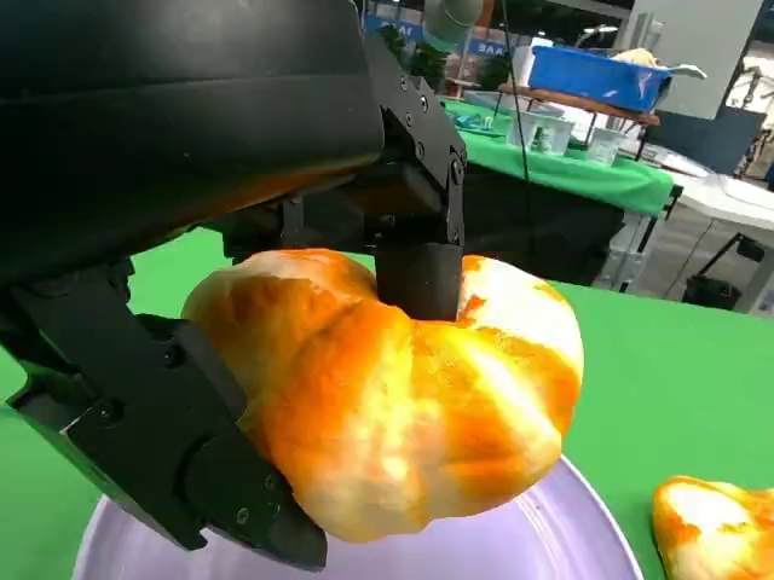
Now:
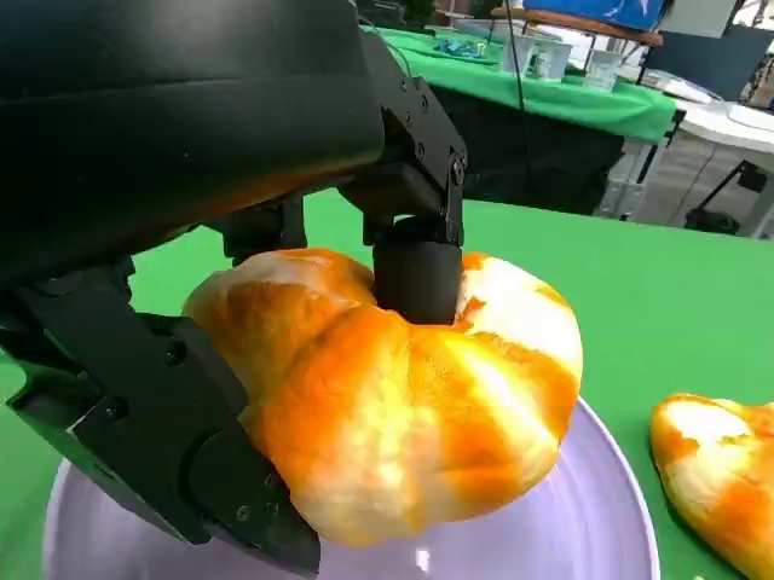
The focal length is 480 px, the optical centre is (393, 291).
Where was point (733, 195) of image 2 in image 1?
[732, 262]
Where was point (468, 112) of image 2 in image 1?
[475, 181]
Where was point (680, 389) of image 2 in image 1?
[679, 472]
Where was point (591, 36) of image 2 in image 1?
[592, 113]
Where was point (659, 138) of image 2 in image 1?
[658, 211]
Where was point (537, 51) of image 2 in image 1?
[542, 125]
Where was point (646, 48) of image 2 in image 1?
[643, 127]
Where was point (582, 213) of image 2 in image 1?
[583, 284]
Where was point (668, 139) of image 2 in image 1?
[666, 212]
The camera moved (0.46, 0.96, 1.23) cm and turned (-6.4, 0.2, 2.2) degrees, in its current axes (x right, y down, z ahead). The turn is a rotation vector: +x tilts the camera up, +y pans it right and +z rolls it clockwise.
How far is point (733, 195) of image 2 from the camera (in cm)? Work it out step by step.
In image 1: (732, 262)
Lens distortion: small
Without the rotation = (732, 262) rotated by (6.4, -0.2, -2.2) degrees = (732, 195)
Shift in x = 732 − 733 = -1 px, too small to triangulate
Estimated depth ≈ 251.0 cm
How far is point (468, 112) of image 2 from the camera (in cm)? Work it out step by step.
In image 1: (475, 181)
Lens distortion: small
Without the rotation = (475, 181) rotated by (6.4, -0.2, -2.2) degrees = (470, 120)
Shift in y = 120 − 112 = 8 px, too small to triangulate
Estimated depth ≈ 77.8 cm
